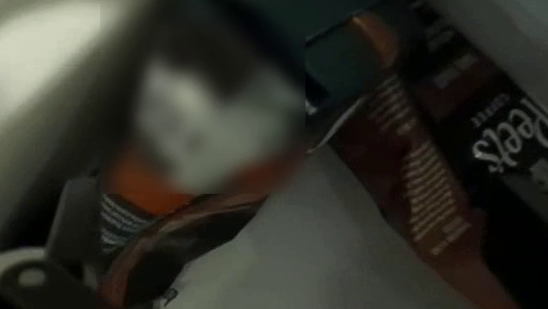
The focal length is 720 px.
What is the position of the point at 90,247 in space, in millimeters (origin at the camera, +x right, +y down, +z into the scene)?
(-33, 17, 128)

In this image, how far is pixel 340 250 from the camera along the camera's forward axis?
0.405 meters

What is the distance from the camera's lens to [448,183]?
333mm

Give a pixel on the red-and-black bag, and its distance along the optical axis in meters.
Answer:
(424, 175), 0.326 meters

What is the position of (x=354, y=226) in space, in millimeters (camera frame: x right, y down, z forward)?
(42, 39, 406)

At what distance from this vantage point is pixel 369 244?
0.405 metres

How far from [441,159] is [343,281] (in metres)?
0.105

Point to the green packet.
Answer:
(293, 15)

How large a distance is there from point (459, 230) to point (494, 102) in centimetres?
6.8

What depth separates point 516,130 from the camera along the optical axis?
1.175 feet

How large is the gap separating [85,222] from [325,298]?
11.25 inches

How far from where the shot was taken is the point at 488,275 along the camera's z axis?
32.1 cm

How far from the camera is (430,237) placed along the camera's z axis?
326mm

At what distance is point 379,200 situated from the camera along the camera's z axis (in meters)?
0.347

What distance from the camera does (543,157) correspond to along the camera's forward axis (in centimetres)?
35.8

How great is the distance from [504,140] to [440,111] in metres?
0.033
